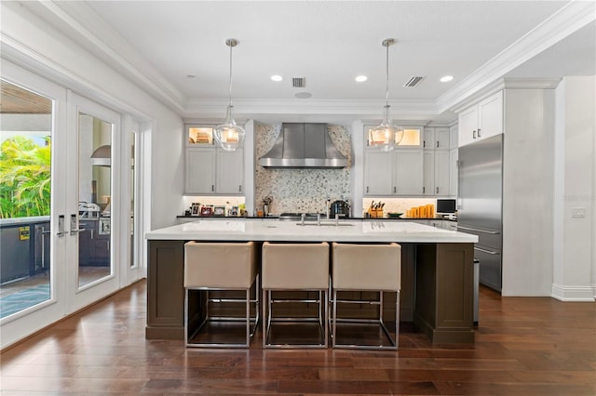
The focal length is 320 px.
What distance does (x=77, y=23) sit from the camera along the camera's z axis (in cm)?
277

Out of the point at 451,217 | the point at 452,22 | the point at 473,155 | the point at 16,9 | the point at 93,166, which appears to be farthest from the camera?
the point at 451,217

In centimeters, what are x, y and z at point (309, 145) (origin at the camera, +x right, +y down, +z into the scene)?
(21, -97, 597)

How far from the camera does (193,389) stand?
1979mm

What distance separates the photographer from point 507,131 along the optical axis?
158 inches

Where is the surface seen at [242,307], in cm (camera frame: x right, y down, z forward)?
(-53, 104, 310)

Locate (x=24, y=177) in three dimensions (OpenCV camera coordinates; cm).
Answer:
(-231, -18, 274)

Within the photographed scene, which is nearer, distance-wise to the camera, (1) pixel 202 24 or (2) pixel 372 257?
(2) pixel 372 257

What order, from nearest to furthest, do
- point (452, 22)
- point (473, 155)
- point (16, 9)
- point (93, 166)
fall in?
point (16, 9) → point (452, 22) → point (93, 166) → point (473, 155)

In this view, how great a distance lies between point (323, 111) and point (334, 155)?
2.75 ft

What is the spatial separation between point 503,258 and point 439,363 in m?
2.34

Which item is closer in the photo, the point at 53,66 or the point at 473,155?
the point at 53,66

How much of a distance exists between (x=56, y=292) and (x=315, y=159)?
13.4 feet

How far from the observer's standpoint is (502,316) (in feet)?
10.8

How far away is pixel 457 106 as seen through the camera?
5012 mm

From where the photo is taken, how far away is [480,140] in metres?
4.46

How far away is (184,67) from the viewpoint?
4125mm

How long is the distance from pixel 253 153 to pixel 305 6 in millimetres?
3409

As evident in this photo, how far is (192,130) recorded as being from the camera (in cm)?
615

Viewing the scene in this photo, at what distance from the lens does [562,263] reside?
3881 mm

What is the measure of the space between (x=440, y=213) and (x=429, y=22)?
12.1ft

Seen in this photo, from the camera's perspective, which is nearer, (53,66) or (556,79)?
(53,66)

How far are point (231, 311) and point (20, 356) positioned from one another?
1.57 metres
